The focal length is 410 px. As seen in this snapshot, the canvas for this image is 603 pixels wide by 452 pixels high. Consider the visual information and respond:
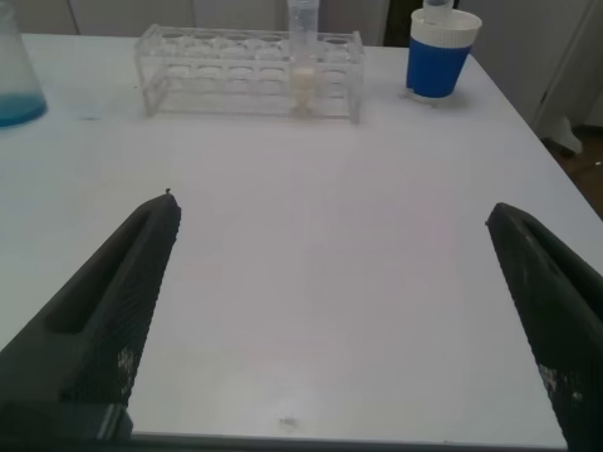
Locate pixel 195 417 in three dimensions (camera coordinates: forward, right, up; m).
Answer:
(0.216, -0.057, -0.102)

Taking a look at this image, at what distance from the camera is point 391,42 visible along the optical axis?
1222 mm

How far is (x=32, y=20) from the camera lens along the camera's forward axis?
4.116 ft

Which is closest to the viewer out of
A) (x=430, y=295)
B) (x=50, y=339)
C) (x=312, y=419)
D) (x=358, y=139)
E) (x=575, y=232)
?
(x=50, y=339)

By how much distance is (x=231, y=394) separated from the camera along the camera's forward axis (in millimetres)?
225

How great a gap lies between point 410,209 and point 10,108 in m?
0.42

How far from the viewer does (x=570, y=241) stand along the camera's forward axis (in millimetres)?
324

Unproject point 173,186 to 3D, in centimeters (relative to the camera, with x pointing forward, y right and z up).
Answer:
(36.4, -11.4, 3.5)

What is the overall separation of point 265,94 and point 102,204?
221 millimetres

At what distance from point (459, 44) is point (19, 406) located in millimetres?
498

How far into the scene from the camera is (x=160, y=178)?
372 mm

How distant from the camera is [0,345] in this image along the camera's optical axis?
243mm

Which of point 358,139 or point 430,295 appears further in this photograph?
point 358,139

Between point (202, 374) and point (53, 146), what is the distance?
30.9 cm

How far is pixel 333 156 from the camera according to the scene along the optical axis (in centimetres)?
40.6

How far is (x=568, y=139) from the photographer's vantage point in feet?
5.35

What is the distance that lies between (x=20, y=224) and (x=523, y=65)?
161.1 cm

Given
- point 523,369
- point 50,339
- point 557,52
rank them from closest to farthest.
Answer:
point 50,339
point 523,369
point 557,52

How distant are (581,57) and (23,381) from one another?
180.7 centimetres

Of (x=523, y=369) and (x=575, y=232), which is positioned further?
(x=575, y=232)

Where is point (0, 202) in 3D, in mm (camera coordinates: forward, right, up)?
(343, -256, 20)

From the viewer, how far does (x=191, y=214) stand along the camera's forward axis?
0.34 metres

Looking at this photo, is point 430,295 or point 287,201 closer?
point 430,295
